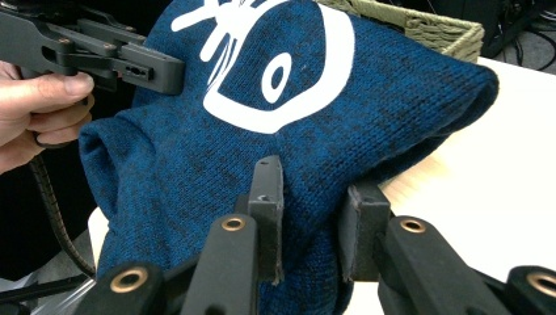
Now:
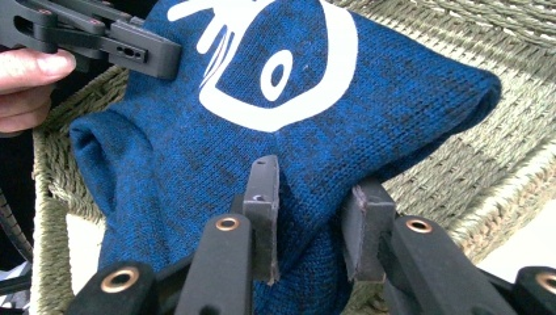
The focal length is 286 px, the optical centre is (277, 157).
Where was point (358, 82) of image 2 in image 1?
moved
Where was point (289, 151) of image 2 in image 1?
moved
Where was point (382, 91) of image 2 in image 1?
moved
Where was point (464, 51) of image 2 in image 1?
hidden
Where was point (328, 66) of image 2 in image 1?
moved
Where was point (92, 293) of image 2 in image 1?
on the gripper
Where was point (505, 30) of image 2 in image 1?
hidden
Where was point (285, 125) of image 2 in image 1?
moved
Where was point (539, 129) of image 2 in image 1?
hidden
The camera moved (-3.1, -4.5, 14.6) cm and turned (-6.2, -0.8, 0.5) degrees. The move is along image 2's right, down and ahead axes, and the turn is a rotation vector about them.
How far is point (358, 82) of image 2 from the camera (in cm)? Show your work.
Match in image 1: it moved, so can't triangulate
Depth by eye ≈ 8.5 cm
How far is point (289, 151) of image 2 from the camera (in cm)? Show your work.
Match in image 1: it moved, so can't triangulate
Depth by eye ≈ 9.4 cm
